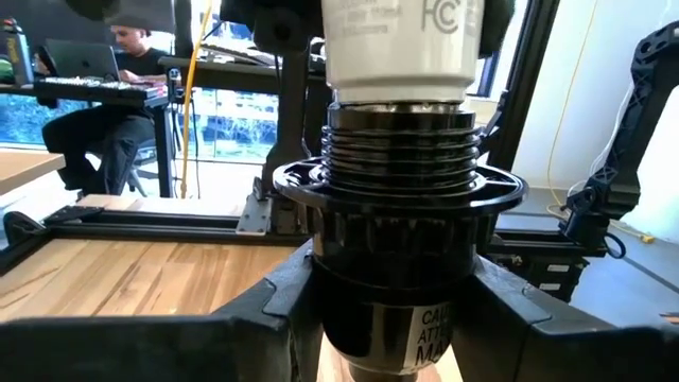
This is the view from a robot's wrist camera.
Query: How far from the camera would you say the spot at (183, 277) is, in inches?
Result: approximately 19.1 in
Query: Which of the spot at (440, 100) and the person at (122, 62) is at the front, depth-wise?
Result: the spot at (440, 100)
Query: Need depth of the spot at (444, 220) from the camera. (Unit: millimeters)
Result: approximately 67 mm
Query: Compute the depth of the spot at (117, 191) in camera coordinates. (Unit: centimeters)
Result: approximately 211.5 cm
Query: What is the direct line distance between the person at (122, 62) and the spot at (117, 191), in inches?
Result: approximately 32.8 in
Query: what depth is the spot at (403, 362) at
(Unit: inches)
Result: approximately 3.1 in
